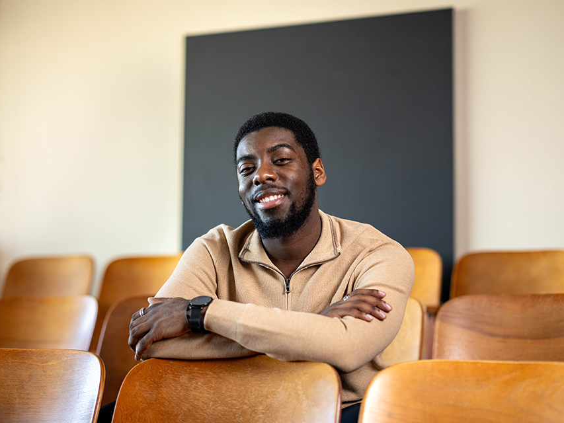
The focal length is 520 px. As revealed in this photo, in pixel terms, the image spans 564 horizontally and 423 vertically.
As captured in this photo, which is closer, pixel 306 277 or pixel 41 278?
pixel 306 277

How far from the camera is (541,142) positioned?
10.8ft

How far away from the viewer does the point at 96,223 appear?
13.3 ft

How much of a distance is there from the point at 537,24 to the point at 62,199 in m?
3.68

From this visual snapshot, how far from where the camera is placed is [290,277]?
5.51 ft

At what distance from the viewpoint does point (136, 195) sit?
13.1 ft

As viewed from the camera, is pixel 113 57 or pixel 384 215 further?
pixel 113 57

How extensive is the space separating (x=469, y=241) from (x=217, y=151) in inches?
73.3

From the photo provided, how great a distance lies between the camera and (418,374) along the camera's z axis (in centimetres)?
111

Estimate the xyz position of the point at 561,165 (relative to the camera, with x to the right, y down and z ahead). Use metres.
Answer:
(1.77, -0.29, 3.24)

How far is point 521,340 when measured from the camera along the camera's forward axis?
1.79 m

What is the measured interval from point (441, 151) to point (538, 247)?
862mm

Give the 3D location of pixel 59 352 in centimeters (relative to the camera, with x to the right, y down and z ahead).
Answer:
(-61, 39, 143)

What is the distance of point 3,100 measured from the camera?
4.28 meters

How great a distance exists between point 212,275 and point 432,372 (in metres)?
0.86

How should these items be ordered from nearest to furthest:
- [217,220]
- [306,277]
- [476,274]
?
[306,277]
[476,274]
[217,220]

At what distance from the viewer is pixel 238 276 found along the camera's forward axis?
172 centimetres

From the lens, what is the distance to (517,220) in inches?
130

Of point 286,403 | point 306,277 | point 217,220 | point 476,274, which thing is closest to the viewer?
point 286,403

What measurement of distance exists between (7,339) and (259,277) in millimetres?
1500

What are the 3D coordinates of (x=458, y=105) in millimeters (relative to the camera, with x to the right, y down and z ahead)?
(1186, -713, 3448)

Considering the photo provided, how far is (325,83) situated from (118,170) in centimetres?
174
